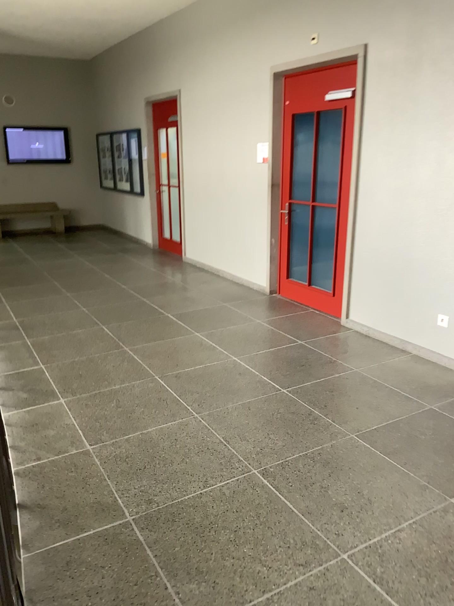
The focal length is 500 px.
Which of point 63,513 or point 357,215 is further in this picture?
point 357,215

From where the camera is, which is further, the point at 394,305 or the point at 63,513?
the point at 394,305

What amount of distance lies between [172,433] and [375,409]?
1.32 metres

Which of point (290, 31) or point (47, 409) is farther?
point (290, 31)

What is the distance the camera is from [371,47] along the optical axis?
4.14 metres

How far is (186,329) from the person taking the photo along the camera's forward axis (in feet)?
15.5

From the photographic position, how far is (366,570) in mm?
2008

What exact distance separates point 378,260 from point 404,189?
0.66 m

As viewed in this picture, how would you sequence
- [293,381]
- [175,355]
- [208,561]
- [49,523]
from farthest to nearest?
[175,355] → [293,381] → [49,523] → [208,561]

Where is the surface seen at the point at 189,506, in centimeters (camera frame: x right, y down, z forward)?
(-17, 99, 238)

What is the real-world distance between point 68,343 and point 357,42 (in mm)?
3569

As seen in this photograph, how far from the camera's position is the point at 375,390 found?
3.53 m

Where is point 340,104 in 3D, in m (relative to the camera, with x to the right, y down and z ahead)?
(1.07, -1.79, 4.69)

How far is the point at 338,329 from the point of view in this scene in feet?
15.5

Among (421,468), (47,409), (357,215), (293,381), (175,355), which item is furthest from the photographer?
(357,215)

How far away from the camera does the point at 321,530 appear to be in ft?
7.30

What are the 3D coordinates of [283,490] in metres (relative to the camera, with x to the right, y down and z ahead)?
(0.29, 0.96, 2.49)

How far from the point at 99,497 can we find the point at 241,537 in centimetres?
73

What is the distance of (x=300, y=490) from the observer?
249cm

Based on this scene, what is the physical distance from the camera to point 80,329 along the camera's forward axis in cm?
476

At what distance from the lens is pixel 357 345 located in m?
4.34

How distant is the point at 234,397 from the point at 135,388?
72 cm

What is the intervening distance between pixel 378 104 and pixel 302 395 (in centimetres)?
247
